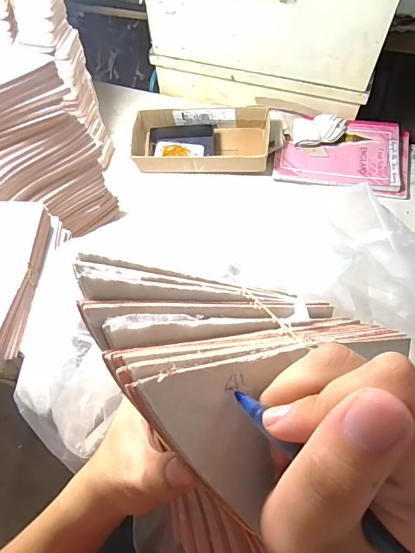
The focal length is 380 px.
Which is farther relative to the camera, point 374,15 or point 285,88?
point 285,88

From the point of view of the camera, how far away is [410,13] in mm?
790

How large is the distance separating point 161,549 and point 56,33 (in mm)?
672

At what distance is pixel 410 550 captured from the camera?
109mm

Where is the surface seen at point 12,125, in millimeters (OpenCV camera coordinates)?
(-246, -191, 479)

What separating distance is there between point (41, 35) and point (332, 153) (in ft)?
1.87

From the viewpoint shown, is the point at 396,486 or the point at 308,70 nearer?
the point at 396,486

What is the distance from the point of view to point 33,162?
0.54 metres

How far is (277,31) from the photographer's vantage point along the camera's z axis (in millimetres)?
712

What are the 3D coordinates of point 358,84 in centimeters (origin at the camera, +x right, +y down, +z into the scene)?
(30.0, -38.1, 75.2)

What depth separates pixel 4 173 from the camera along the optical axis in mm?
517

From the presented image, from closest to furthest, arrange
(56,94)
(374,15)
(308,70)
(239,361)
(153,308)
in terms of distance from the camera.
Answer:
(239,361) < (153,308) < (56,94) < (374,15) < (308,70)

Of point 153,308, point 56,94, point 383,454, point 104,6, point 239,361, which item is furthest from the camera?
point 104,6

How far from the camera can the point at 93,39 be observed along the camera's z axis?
4.087ft

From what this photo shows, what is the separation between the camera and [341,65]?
0.73 m

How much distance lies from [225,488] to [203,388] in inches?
1.79

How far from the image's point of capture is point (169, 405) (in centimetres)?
13.7

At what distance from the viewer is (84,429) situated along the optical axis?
0.973ft

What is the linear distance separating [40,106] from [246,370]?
1.543ft

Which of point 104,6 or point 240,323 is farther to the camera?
point 104,6

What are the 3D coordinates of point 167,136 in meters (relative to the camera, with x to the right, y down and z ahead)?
(-0.087, -0.304, 0.824)

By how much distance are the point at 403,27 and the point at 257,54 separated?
1.033 ft

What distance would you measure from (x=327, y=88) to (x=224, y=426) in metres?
0.80
